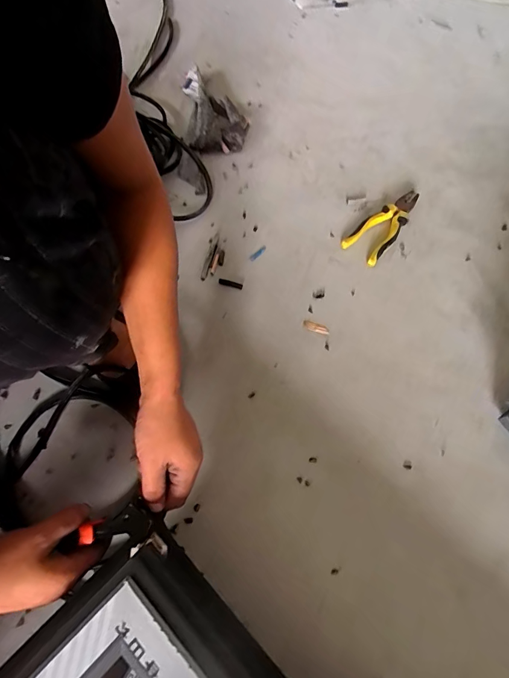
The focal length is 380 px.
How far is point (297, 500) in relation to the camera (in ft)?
1.625

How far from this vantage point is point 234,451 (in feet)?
1.691

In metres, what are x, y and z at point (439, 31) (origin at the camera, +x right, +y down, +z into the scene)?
(0.469, -0.783, 0.954)

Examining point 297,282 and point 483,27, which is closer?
point 297,282

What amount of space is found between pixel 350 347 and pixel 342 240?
0.206 m

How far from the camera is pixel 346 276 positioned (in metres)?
0.650

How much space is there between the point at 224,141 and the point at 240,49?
0.328 metres

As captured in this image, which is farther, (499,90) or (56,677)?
(499,90)

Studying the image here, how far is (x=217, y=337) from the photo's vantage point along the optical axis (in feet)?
1.924

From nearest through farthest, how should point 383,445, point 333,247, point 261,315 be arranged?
1. point 383,445
2. point 261,315
3. point 333,247

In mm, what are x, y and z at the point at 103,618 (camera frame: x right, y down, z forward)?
(-122, 226, 304)

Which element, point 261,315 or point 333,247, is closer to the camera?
point 261,315

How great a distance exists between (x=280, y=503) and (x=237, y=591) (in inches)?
4.35

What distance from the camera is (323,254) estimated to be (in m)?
0.667

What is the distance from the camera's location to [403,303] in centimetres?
62.2

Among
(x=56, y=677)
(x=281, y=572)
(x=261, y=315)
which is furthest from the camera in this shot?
(x=261, y=315)

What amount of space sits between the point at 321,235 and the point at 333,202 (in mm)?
87

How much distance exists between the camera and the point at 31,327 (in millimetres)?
167

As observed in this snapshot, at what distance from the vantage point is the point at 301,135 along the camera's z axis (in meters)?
0.783

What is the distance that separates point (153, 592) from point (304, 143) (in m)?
0.787

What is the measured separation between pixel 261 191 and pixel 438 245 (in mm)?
343

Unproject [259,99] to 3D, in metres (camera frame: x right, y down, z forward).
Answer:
(0.011, -0.523, 0.820)

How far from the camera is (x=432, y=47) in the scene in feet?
3.022
